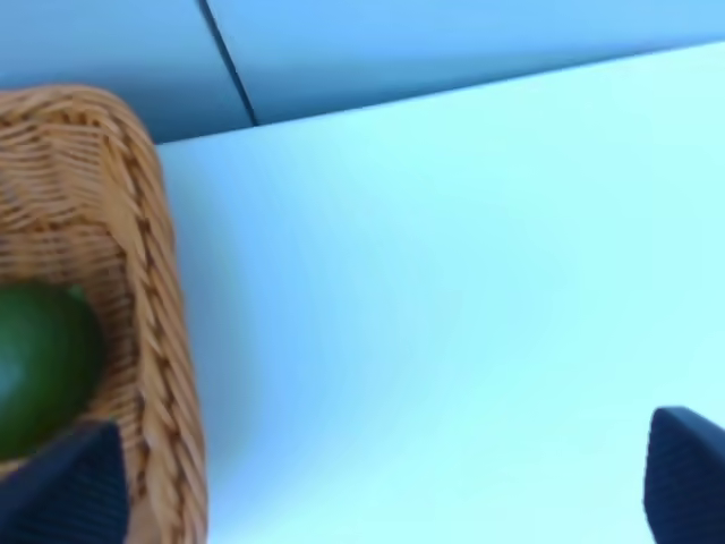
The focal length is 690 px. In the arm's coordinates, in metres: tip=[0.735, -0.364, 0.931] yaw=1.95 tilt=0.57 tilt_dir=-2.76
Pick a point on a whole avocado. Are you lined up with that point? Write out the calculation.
Whole avocado: at (33, 364)
Spot straight below the gripper: (355, 412)
Error right in the picture ≈ -0.124 m
Error up in the picture ≈ 0.019 m
Picture right, in the arm's axes = (cos(yaw), sin(yaw)) = (cos(1.95), sin(1.95)) = (-0.370, 0.929)
Picture up, in the arm's axes = (-sin(yaw), cos(yaw)) = (-0.929, -0.370)
Move = error right × picture right + error up × picture up = -0.124 × (-0.370, 0.929) + 0.019 × (-0.929, -0.370) = (0.028, -0.122) m
Target = tip + move = (0.735, -0.364) + (0.028, -0.122) = (0.763, -0.486) m
Distance to move = √(0.028² + (-0.122)²) = 0.125 m
Lined up (within 0.02 m)? 0.125 ≥ 0.02, so no
